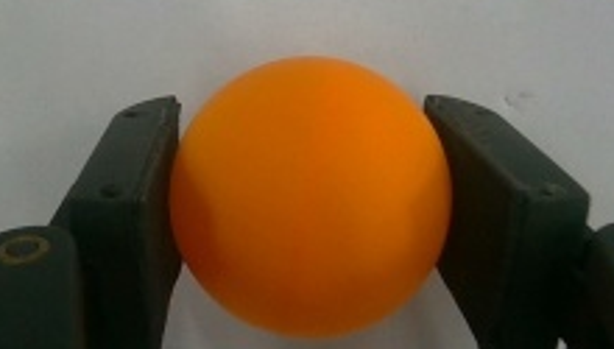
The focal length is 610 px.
| camera depth of pixel (445, 96) (centimetres) | 11.1 |
| camera-to-pixel (185, 272) distance (centimetres) | 10.8 |
| camera range to pixel (40, 37) (centimetres) | 11.0 |
| depth to pixel (126, 4) (centimetres) | 11.1 |
| camera depth of pixel (573, 76) (centimetres) | 11.3 |
| camera range to pixel (406, 227) (centimetres) | 8.1 |
